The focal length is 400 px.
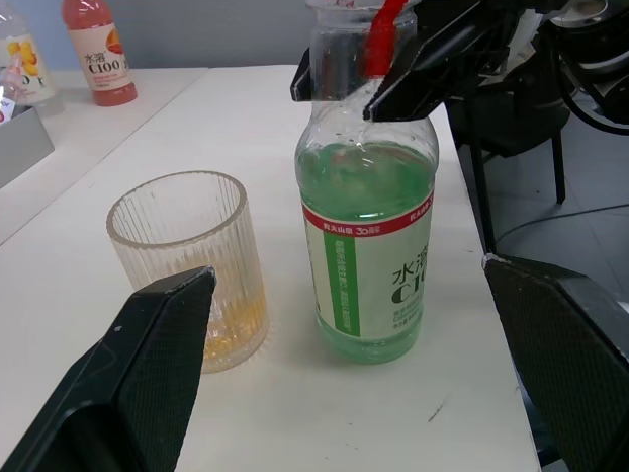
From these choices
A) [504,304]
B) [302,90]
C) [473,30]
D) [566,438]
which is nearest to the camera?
[566,438]

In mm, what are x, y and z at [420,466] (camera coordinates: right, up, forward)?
(47, -103, 178)

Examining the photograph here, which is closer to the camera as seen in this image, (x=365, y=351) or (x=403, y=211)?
(x=403, y=211)

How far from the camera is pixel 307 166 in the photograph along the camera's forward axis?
0.542ft

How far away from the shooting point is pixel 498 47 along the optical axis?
141 mm

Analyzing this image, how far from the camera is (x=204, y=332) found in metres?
0.094

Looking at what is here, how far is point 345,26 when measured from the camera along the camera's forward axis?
132 millimetres

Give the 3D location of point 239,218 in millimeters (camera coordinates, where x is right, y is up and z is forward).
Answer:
(-36, 8, 189)

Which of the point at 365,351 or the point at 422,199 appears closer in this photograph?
the point at 422,199

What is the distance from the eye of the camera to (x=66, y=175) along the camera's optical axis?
429 millimetres

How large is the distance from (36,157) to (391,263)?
461 millimetres

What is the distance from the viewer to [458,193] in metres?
0.344

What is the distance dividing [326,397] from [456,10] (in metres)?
0.180

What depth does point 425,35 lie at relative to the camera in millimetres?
132

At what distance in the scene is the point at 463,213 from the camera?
321 mm

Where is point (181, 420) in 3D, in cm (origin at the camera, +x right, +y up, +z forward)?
(-2.5, -3.5, 7.6)

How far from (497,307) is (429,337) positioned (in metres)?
0.140

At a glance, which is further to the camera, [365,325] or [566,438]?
[365,325]

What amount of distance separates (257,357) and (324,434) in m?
0.059

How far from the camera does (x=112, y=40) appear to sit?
22.03 inches

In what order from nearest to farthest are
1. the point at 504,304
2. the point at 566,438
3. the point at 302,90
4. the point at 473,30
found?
the point at 566,438
the point at 504,304
the point at 473,30
the point at 302,90

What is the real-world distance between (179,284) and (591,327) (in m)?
0.075

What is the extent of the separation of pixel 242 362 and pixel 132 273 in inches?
3.16
